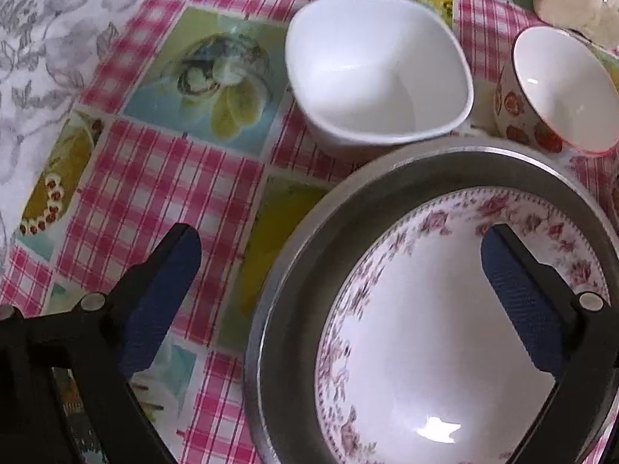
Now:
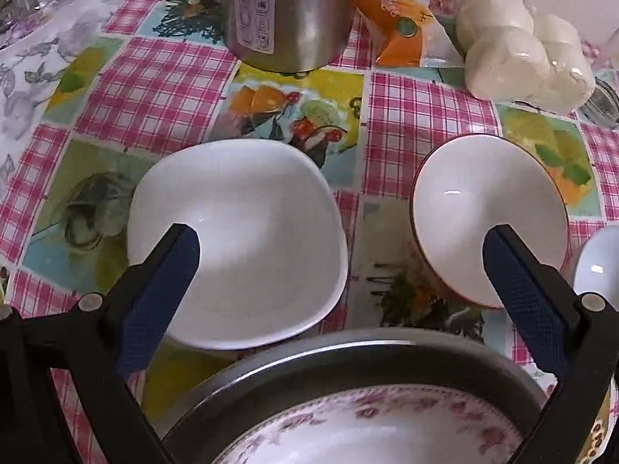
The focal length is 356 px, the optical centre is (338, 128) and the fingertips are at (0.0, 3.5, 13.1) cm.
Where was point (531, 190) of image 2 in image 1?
[594, 84]
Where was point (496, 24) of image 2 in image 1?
out of view
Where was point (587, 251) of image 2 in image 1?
out of view
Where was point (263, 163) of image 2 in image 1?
[399, 17]
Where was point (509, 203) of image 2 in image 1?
[578, 93]
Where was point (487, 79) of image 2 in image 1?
[552, 3]
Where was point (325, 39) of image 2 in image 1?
out of view
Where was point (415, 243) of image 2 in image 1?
[518, 89]
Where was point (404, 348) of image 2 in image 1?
[521, 162]
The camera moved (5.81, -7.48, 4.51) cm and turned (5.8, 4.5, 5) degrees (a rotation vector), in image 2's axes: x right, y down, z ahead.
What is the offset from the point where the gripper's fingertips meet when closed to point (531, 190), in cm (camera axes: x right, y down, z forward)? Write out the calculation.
In image 1: (594, 84)
Lens distortion: too large to triangulate
Depth ≈ 22.0 cm
Right of the camera ≈ 13.5 cm
Down from the camera ≈ 4.4 cm
From the fingertips = (right, down, depth) − fingertips = (13.5, 4.4, 22.0) − (0.0, 3.5, 13.1) = (13.5, 0.9, 8.9) cm
Between the fingers? no
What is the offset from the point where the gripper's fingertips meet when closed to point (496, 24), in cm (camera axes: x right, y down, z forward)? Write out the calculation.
In image 1: out of view, so can't triangulate
Depth ≈ 29.5 cm
Right of the camera ≈ 14.6 cm
Down from the camera ≈ -9.6 cm
From the fingertips = (right, down, depth) − fingertips = (14.6, -9.6, 29.5) − (0.0, 3.5, 13.1) = (14.6, -13.1, 16.4) cm
Between the fingers? no
